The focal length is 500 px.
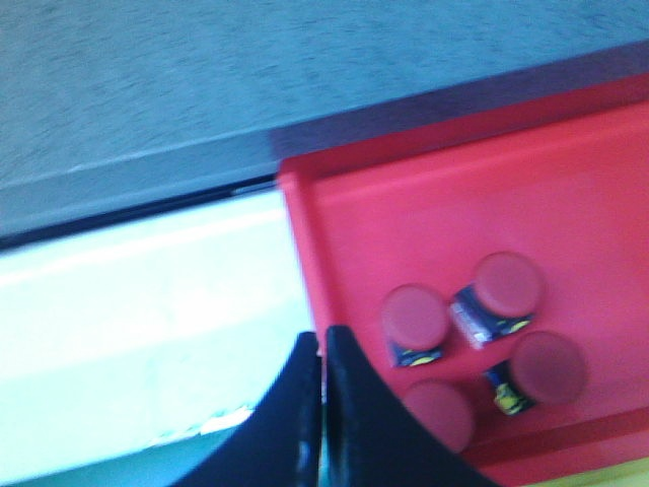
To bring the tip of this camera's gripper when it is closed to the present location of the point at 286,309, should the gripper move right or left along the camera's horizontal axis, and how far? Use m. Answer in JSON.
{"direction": "left", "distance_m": 0.029}

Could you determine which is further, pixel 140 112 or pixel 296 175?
pixel 296 175

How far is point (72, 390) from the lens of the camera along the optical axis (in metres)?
0.35

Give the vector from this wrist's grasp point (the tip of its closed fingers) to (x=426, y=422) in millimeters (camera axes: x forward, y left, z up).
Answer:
(137, -50, -64)

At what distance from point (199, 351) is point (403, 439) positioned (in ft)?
1.01

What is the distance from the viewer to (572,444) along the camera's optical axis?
11.29 inches

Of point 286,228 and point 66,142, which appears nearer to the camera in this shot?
point 66,142

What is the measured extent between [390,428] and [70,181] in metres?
0.30

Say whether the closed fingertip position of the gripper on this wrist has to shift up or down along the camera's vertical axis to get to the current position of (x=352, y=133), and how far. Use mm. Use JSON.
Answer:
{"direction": "up", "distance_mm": 98}

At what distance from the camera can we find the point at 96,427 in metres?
0.34

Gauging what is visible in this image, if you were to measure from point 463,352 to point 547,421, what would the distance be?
0.06 meters

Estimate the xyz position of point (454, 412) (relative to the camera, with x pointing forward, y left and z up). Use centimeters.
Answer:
(25.4, -6.7, -9.1)

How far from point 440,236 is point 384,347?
9.1 cm

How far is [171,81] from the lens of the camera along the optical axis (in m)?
0.33

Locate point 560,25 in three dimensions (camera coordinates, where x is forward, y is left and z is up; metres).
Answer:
(0.319, -0.151, 0.130)

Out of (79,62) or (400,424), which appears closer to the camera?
(400,424)

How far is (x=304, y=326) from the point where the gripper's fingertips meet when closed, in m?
0.24

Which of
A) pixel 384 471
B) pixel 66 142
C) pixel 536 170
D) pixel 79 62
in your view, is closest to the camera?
pixel 384 471

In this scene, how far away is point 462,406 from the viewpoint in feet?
0.84

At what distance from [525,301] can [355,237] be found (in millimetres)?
137

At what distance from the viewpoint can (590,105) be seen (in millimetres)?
378

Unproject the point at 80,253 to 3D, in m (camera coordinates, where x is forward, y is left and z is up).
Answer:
(0.393, 0.188, -0.017)

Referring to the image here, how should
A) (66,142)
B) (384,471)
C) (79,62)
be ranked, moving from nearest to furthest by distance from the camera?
(384,471), (66,142), (79,62)

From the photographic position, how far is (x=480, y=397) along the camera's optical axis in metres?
0.32

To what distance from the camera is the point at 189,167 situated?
1.086ft

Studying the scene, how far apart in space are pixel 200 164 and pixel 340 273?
12.5cm

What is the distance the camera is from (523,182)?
1.243 feet
